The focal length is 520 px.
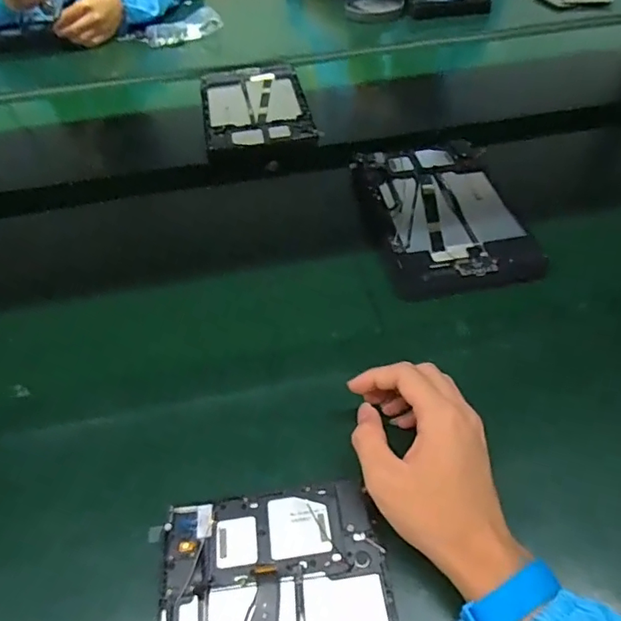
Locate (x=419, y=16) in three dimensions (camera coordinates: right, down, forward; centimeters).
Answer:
(22.1, -59.4, 104.6)

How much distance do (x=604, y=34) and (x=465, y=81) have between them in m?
0.276

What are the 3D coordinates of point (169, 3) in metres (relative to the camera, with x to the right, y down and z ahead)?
(-0.297, -0.647, 1.092)

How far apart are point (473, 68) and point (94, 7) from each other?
2.577ft

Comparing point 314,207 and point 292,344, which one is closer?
point 292,344

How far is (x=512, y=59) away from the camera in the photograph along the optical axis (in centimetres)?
112.1

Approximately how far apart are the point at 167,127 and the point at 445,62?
0.619 meters

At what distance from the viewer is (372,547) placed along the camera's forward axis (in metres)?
0.356

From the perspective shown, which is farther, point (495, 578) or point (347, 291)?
point (347, 291)

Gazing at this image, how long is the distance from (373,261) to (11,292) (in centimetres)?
44.0

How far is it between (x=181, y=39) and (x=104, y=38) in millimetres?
149

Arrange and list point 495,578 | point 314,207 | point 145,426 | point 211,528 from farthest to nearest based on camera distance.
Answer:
1. point 314,207
2. point 145,426
3. point 211,528
4. point 495,578

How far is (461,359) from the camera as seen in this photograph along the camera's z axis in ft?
1.487

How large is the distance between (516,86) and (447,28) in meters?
0.211

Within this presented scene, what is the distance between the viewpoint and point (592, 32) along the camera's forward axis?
105.7cm

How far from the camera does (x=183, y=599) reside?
34.2cm

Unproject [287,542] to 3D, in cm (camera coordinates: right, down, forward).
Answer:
(-1.6, 16.2, 36.2)

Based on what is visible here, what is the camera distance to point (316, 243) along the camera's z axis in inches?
26.86

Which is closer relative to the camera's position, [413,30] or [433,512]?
[433,512]

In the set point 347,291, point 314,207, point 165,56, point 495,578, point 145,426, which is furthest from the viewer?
point 165,56

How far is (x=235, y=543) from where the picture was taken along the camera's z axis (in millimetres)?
364

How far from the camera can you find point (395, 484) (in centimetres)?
34.3

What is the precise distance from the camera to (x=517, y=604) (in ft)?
0.963
